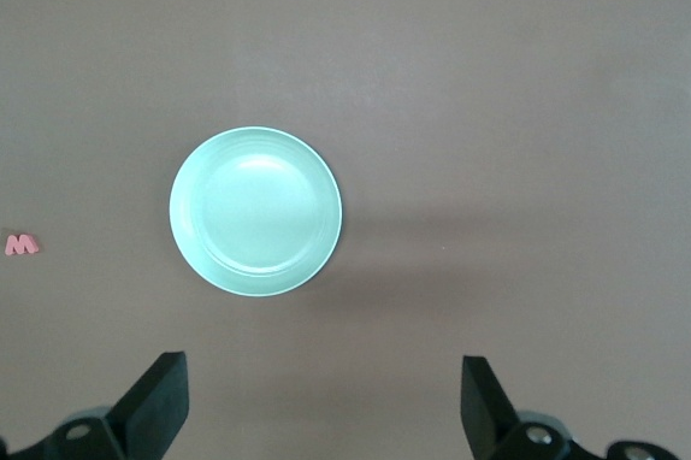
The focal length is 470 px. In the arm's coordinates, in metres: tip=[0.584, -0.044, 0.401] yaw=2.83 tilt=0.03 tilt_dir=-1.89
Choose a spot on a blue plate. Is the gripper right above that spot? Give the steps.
Blue plate: at (255, 208)
Going straight down, the gripper lands at: (347, 217)
Error right in the image ≈ -0.109 m
Error up in the image ≈ 0.012 m
Image right, in the arm's axes = (cos(yaw), sin(yaw)) = (cos(2.83), sin(2.83)) = (-0.952, 0.307)
Image up, in the arm's axes = (-sin(yaw), cos(yaw)) = (-0.307, -0.952)
Move = error right · image right + error up · image up = -0.109 · (-0.952, 0.307) + 0.012 · (-0.307, -0.952) = (0.100, -0.045) m
Target = tip + move = (0.584, -0.044) + (0.100, -0.045) = (0.684, -0.089) m
Distance to move = √(0.100² + (-0.045)²) = 0.110 m
Lined up (within 0.02 m)? 0.110 ≥ 0.02, so no
